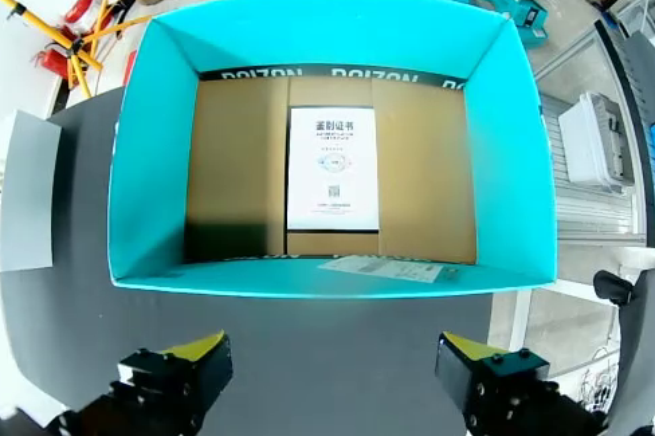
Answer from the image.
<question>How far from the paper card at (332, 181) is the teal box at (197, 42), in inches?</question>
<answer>9.9 in</answer>
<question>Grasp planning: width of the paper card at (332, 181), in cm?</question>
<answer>11.0 cm</answer>
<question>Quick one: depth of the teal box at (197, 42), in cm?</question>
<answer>24.7 cm</answer>
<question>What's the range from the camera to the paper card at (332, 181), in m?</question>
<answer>0.346 m</answer>
